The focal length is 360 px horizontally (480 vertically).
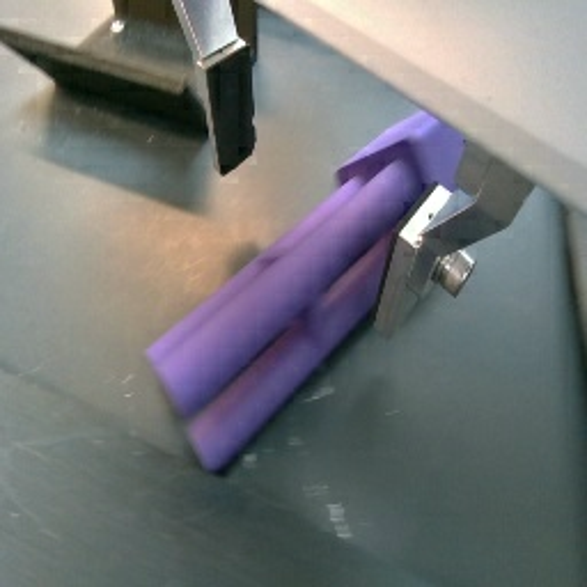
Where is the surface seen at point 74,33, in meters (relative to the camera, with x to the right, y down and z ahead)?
(-0.165, -0.152, 0.275)

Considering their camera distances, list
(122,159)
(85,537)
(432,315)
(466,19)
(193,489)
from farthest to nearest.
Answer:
(122,159) → (432,315) → (193,489) → (85,537) → (466,19)

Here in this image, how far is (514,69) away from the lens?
0.062m

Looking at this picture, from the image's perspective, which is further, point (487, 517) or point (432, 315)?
point (432, 315)

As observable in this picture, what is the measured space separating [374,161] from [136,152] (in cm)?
14.1

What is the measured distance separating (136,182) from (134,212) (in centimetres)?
1.8

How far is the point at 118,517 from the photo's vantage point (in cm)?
9.3

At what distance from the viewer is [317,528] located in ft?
0.363

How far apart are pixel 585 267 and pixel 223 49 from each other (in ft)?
0.596

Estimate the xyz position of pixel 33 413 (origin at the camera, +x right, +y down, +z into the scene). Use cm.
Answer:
(-8.4, 3.0, 11.7)

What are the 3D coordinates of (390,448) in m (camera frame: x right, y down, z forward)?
(0.040, 0.044, 0.136)

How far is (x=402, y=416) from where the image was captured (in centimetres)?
14.2

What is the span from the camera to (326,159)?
215 mm

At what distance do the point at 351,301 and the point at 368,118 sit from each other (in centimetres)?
13.3

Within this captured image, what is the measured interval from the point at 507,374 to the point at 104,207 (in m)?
0.205

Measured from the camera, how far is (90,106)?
0.231 meters

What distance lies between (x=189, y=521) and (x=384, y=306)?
0.260 feet

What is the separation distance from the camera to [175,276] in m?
0.170

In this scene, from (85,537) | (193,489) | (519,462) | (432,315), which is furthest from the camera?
(432,315)

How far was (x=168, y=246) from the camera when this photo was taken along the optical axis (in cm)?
17.8

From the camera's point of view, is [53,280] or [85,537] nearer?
[85,537]

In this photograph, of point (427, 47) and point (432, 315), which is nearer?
point (427, 47)

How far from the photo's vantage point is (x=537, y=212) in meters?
0.201
